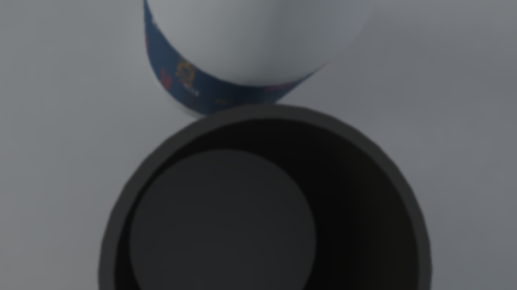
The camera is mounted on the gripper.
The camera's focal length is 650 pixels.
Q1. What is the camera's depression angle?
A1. 80 deg

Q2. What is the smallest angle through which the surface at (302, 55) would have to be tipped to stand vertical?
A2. 27 deg

